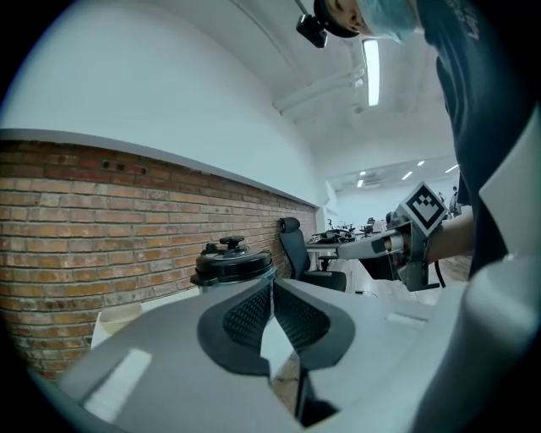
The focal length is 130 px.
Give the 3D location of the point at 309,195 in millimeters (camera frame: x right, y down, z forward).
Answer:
(719, -350, 2241)

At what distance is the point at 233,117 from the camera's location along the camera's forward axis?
837 mm

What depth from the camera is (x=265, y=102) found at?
4.405 feet

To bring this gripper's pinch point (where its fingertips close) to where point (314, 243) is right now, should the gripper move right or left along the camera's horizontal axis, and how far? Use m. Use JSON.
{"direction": "right", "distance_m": 0.630}

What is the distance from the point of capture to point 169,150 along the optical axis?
0.46 m

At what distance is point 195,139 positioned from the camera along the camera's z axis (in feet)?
1.88

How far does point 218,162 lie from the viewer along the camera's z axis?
697 millimetres

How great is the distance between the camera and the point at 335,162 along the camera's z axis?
2.75 metres

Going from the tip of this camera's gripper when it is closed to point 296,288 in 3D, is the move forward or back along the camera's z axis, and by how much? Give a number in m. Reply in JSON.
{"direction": "back", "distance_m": 0.024}

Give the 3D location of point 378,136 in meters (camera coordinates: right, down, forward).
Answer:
(2.457, -1.788, 2.095)

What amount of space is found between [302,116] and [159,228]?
2.83 meters

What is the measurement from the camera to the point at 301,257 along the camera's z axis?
1.37 metres

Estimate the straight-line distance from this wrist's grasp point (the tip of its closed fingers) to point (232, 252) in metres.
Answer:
0.29

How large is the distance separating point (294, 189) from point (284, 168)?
0.32 meters

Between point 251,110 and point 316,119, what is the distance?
6.121 ft

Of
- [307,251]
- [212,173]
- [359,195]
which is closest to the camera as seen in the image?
[212,173]

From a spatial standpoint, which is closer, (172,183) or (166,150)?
(166,150)

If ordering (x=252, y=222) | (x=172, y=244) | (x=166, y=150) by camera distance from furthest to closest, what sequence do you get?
1. (x=252, y=222)
2. (x=172, y=244)
3. (x=166, y=150)

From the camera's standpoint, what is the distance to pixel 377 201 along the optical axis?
4387mm

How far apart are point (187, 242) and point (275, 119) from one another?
1783mm

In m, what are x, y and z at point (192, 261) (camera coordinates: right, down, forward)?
(-0.431, 0.260, 0.617)

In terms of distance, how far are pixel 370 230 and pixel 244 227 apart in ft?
19.01

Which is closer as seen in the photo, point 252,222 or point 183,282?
point 183,282

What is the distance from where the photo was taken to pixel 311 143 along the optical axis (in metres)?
3.02

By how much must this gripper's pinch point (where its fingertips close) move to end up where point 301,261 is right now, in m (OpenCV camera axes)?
(0.333, 0.461, 1.217)

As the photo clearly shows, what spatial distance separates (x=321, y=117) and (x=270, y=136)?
1715 millimetres

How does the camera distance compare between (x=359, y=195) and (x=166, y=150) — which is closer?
(x=166, y=150)
